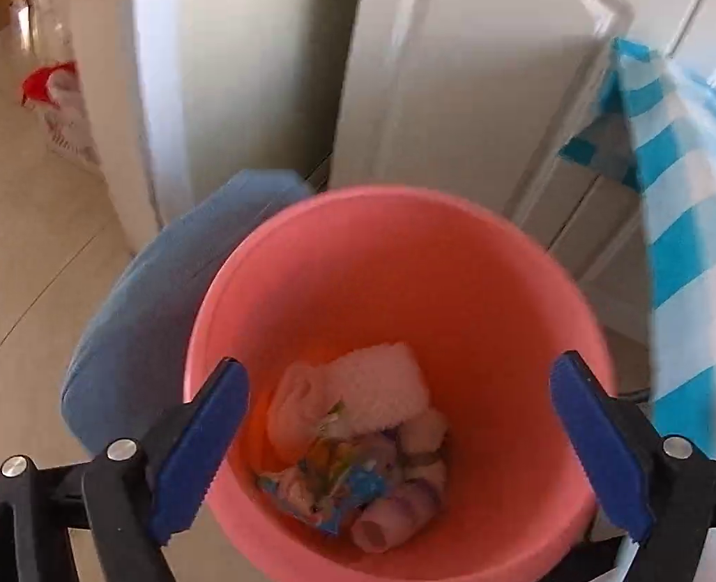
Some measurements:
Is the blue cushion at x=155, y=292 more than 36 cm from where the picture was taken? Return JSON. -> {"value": false}
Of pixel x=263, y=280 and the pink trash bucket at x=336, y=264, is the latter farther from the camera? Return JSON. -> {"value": true}
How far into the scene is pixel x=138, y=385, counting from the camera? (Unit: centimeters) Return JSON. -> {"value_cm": 22.3}
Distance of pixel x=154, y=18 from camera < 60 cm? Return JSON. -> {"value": true}
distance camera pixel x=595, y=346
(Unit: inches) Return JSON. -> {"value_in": 8.0}
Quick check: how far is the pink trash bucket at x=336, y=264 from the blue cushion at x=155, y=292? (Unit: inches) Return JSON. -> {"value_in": 4.5}
